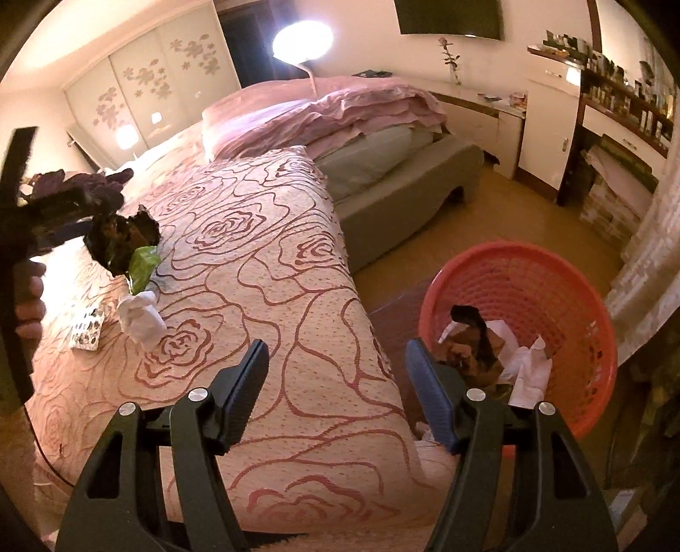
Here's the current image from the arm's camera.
**please estimate depth for pixel (188, 86)
a) 6.256 m b) 10.413 m c) 2.258 m d) 3.758 m**
c

**Is the camera more than 0.4 m away from the red basket near (552, 271)?
a) No b) Yes**
a

**Would pixel (557, 281) be farther from the viewpoint than pixel (219, 77)?
a) Yes b) No**
b

**Depth check: which is nearer the camera, pixel (551, 234) or pixel (143, 277)?
a) pixel (551, 234) b) pixel (143, 277)**
b

**I need the actual distance from the red basket near (552, 271) to pixel (143, 277), not the on-screen one.
a) 0.781 m b) 0.217 m c) 0.114 m d) 0.411 m**
d

**Work out how far pixel (237, 371) is from the camera's viewpoint.
a) 0.087 m b) 0.054 m c) 0.034 m d) 0.021 m**
a

**Tell me if pixel (364, 193) is nearer to the camera than 1.5 m.
a) Yes b) No**
a

**Based on this photo, what's the distance between pixel (219, 77) and pixel (557, 281)?
a) 1.441 m b) 2.363 m c) 3.875 m d) 0.879 m**
c

